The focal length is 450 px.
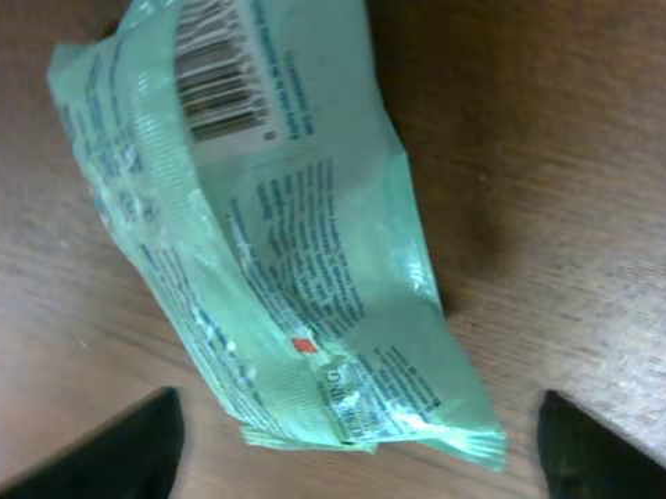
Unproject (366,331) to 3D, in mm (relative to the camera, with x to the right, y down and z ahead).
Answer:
(7, 17, 90)

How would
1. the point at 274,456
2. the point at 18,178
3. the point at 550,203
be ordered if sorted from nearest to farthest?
the point at 550,203 < the point at 18,178 < the point at 274,456

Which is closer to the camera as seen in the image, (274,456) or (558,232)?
(558,232)

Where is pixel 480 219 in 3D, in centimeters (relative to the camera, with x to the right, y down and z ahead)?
(3.5, -0.7, 10.5)

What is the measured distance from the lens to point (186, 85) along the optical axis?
7.6 cm

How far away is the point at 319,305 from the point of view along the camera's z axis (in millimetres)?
88

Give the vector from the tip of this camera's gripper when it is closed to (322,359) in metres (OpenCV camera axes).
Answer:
(-0.007, -0.012, -0.003)

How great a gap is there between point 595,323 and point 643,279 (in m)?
0.016

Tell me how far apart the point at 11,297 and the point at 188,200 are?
0.478ft

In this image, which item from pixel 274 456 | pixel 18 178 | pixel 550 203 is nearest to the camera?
pixel 550 203

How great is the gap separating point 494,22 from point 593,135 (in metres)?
0.030

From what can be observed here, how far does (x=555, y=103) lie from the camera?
89 mm

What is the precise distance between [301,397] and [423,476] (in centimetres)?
8.3

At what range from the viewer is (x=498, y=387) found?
0.126m

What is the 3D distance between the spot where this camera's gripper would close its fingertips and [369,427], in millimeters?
6

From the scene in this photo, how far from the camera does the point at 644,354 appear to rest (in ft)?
0.351

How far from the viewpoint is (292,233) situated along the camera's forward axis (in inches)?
3.32

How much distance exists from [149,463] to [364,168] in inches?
2.56

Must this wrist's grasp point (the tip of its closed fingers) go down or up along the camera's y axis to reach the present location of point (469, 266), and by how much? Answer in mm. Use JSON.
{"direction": "up", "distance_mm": 30}

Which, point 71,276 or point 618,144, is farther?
point 71,276

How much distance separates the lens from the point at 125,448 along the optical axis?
0.072 metres

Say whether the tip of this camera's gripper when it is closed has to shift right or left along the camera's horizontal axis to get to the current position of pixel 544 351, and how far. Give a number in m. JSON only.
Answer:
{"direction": "right", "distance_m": 0.051}

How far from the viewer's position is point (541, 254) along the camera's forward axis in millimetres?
105

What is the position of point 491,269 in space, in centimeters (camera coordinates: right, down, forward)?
(4.0, 0.5, 11.0)

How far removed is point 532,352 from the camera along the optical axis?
0.386 feet

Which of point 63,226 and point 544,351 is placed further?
point 63,226
